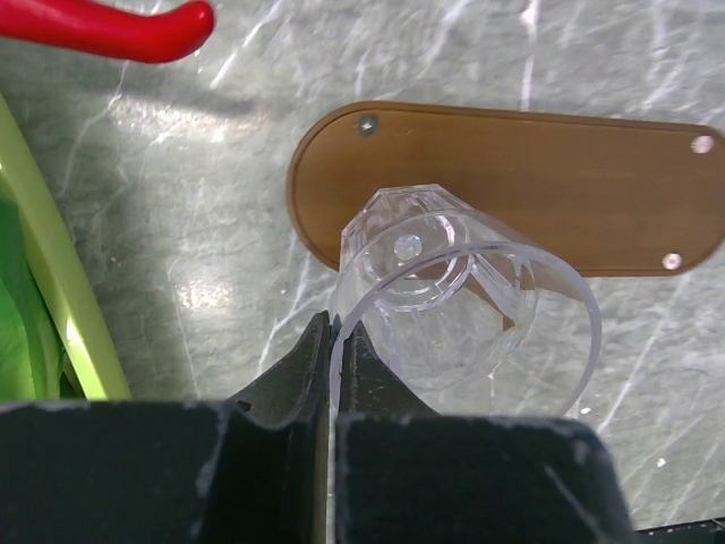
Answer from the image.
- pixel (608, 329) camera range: 34.3 cm
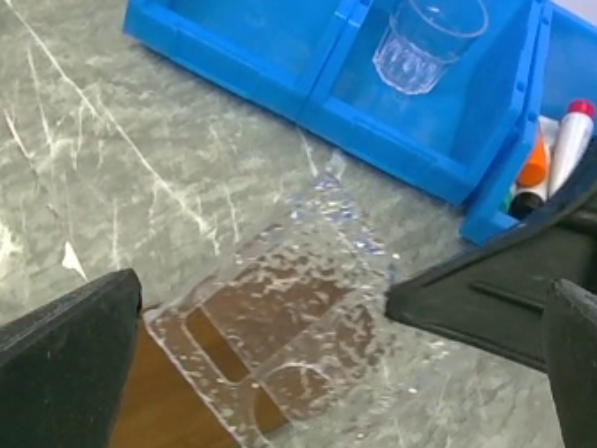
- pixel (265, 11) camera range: 65.6 cm
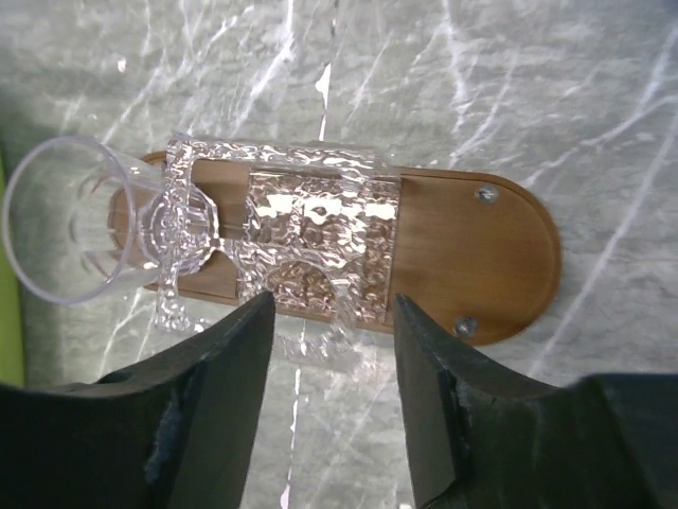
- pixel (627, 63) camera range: 24.3 cm
